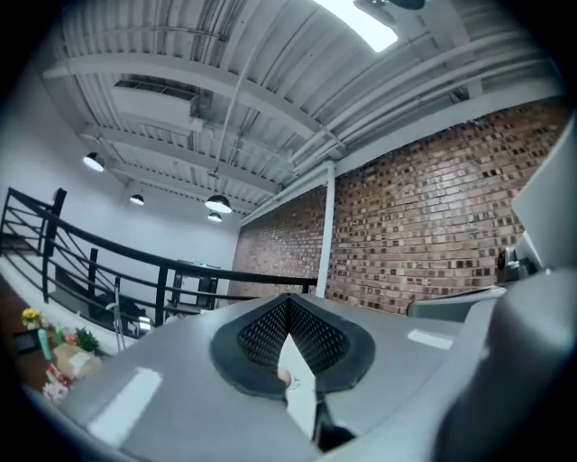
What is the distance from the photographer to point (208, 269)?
3.313ft

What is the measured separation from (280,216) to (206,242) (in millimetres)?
4169

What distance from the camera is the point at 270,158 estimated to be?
252.1 centimetres

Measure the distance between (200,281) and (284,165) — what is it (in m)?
6.487

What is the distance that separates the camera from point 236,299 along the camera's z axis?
43.63 inches

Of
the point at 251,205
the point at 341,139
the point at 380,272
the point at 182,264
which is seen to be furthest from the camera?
the point at 251,205

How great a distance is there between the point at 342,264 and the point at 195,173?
4.321 metres

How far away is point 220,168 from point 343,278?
3.069 metres

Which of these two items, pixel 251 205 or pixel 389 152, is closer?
pixel 389 152

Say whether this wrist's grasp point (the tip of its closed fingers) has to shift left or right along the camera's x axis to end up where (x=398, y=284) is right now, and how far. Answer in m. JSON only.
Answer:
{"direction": "right", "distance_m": 0.882}

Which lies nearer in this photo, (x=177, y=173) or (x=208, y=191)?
(x=177, y=173)

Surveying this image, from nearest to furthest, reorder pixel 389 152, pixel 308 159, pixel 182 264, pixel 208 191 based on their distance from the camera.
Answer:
pixel 182 264 < pixel 389 152 < pixel 308 159 < pixel 208 191

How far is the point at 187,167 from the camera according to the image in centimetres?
305.7

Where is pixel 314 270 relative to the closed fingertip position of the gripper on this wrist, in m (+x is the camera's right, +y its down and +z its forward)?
(0.339, 0.513, 1.643)

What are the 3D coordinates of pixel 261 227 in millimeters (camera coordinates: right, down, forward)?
(-810, -1, 4007)

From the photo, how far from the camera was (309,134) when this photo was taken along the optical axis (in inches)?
60.36

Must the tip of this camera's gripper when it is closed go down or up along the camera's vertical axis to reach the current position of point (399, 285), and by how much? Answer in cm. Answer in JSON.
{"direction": "down", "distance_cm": 41.2}

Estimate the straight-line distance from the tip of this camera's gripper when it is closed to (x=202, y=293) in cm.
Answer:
122.4

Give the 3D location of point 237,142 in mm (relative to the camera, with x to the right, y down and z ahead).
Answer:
(-887, -1506, 2081)

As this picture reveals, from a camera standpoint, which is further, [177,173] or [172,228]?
[172,228]

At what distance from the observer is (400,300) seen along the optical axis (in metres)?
0.819

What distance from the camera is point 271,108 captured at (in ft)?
4.036

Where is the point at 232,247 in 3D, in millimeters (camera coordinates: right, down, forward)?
(-2565, 910, 5945)

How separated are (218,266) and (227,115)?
5.777 metres

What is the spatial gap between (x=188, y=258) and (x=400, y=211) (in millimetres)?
6614

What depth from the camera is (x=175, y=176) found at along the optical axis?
353.9 cm

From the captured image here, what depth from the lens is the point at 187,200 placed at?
504.4 cm
